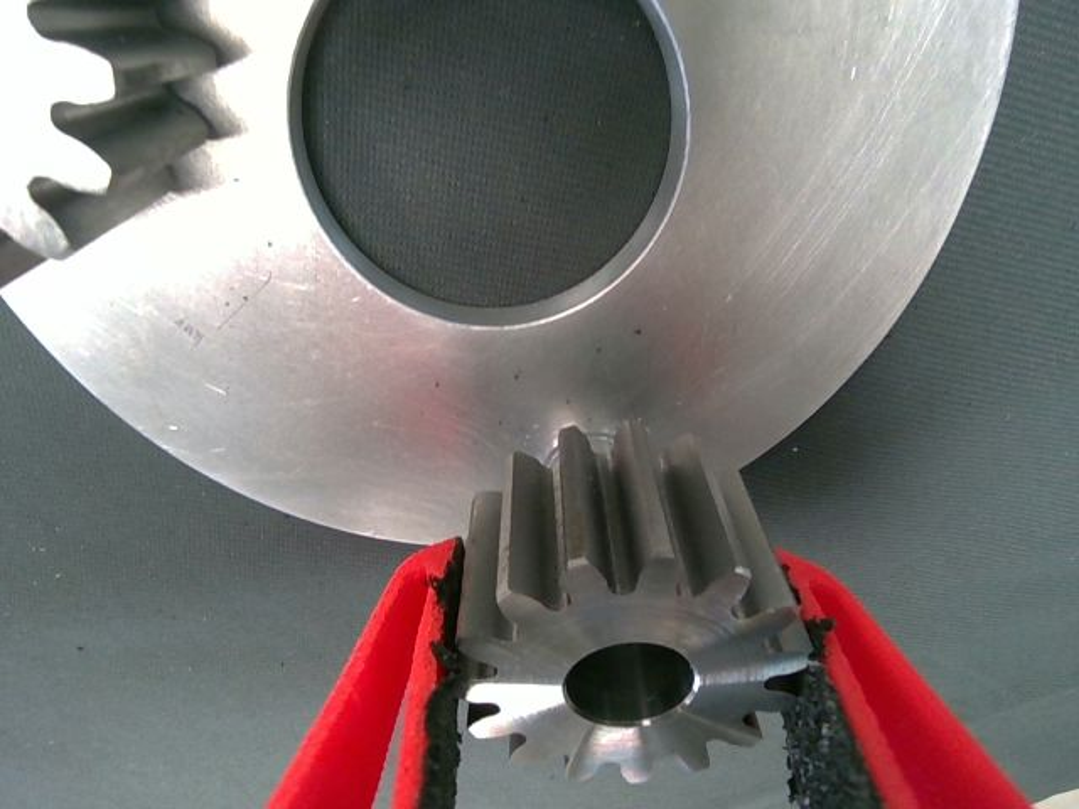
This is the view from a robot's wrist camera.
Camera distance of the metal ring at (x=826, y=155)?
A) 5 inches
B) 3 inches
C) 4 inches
C
